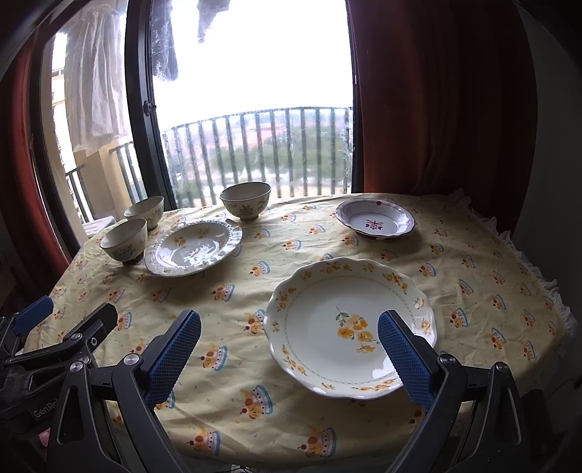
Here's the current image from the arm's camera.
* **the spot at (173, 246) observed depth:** 0.443 metres
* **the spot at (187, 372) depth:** 0.228 metres
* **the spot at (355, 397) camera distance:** 0.168 metres
